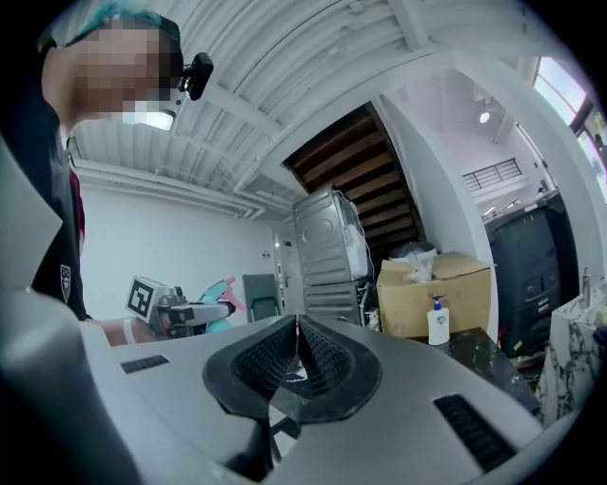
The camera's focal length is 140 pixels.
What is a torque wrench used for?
It is used to tighten a bolt or nut to a specific torque.
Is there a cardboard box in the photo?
Yes, there is.
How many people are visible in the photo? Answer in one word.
One
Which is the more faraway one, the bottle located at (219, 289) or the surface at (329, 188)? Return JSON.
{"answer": "surface at (329, 188)"}
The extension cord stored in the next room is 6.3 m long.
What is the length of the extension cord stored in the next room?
6.3 m
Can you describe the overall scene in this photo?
A wide fisheye view shows a white-walled room with exposed ceiling beams, with dark gripper jaws in the foreground. A person in a dark top stands on the left holding a device with a black-and-white square marker. Further back are a cardboard box, silver appliances and the underside of a wooden staircase.
